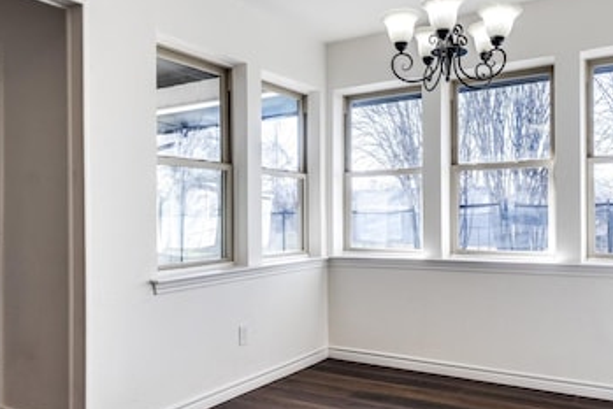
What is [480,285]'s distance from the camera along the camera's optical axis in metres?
3.89

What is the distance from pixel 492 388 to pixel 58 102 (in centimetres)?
315

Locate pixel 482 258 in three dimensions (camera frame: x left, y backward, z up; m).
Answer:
(-1.23, -3.94, -0.39)

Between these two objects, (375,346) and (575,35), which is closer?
(575,35)

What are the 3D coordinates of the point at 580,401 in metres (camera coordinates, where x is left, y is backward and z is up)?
(-1.71, -3.43, -1.23)

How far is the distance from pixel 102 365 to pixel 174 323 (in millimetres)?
507

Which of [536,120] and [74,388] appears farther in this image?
[536,120]

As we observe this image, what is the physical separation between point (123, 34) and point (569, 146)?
9.01 ft

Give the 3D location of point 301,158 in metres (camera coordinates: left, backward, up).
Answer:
(0.04, -4.58, 0.36)

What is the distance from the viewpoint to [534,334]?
3.69m

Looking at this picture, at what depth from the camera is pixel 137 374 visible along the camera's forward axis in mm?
3057

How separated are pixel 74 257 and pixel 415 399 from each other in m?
2.19

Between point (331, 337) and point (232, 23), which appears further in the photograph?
point (331, 337)

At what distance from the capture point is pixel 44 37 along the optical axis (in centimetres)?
311

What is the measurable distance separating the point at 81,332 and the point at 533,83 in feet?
10.5

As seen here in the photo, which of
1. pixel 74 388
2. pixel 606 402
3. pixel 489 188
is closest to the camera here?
pixel 74 388

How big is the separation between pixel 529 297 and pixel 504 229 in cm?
51

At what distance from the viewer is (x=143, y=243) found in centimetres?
311

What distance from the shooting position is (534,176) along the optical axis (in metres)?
3.82

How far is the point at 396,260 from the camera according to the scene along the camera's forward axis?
4228 mm

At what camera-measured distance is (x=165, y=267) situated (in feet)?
11.2

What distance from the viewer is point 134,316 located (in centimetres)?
305

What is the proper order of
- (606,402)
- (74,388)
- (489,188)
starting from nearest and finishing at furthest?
1. (74,388)
2. (606,402)
3. (489,188)
